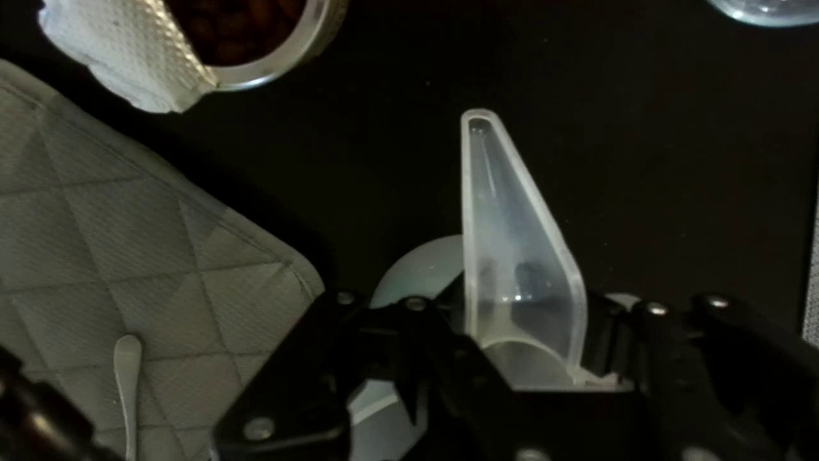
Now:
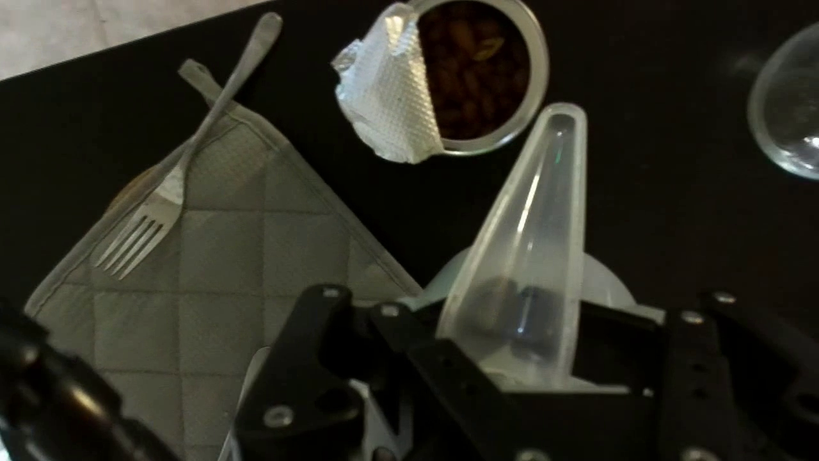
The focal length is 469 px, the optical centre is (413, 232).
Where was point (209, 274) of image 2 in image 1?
[31, 269]
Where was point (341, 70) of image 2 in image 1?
out of view
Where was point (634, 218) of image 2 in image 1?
[541, 113]
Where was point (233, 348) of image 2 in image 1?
[94, 340]
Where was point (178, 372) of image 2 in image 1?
[48, 370]
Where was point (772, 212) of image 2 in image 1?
[729, 73]
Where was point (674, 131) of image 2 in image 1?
out of view
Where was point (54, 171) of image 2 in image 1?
out of view
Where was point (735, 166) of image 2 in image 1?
[675, 17]
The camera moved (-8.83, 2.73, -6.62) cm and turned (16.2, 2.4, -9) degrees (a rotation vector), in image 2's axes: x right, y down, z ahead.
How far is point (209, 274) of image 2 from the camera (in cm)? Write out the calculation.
Match in image 1: (31, 269)
Lens distortion: small
Corrected for the turn = (31, 269) rotated by (-16.2, -2.4, 9) degrees = (-34, 343)
Parallax in x = -34 - 209 = -243 px
Pixels from centre = -34 - 413 = -447 px
Depth = (focal length * move right - pixels from centre * move ahead) / parallax = (469 * (-8.83) - (-447) * (-6.62)) / (-243) = (-4141.27 - 2959.14) / (-243) = -7100.41 / (-243) = 29.2 cm
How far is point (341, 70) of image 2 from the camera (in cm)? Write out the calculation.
Match in image 1: out of view, so can't triangulate
Depth ≈ 24.4 cm
